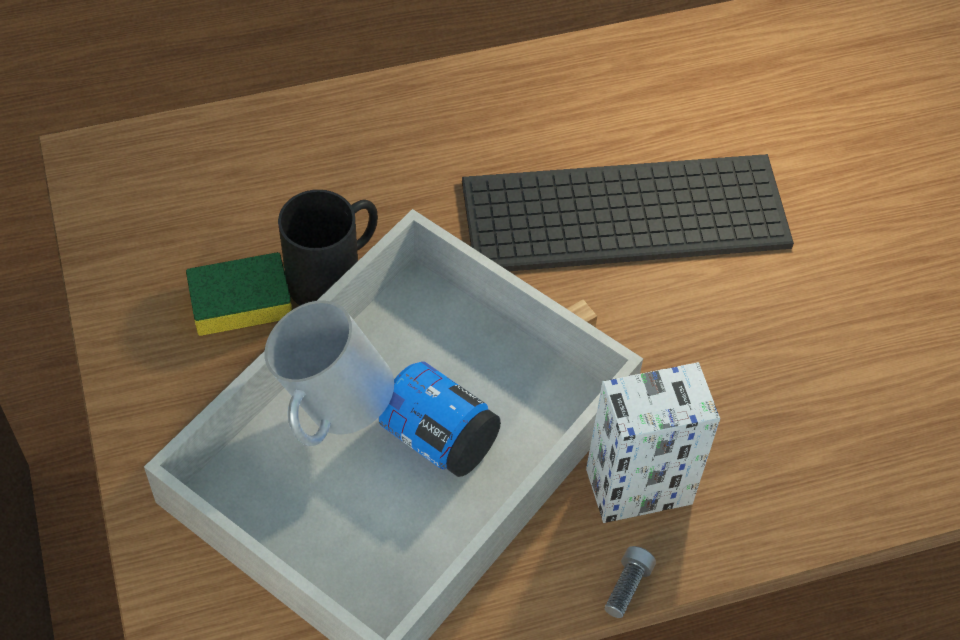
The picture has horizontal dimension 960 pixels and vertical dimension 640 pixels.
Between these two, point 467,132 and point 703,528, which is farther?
point 467,132

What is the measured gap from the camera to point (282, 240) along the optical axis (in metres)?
1.537

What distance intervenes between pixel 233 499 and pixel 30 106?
4.915 feet

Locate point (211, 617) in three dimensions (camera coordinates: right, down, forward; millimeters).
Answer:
(-254, 282, 1413)

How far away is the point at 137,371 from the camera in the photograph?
1561 mm

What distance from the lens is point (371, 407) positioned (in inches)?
56.71

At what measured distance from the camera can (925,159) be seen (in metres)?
1.754

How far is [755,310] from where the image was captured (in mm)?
1627

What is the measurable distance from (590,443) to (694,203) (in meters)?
0.336

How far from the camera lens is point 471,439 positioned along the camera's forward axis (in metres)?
1.442

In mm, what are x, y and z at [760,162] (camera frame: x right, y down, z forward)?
(324, -182, 1722)

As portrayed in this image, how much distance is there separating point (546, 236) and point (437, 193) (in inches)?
5.55

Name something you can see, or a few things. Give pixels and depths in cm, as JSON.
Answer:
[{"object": "keyboard", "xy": [626, 213], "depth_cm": 167.5}, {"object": "mug", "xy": [320, 229], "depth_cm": 161.3}]

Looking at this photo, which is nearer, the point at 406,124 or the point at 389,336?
the point at 389,336

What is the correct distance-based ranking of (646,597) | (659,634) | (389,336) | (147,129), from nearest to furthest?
(646,597)
(389,336)
(147,129)
(659,634)

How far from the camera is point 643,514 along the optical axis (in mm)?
1484

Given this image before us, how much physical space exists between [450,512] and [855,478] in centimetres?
41.3

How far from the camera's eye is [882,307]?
163.4 centimetres
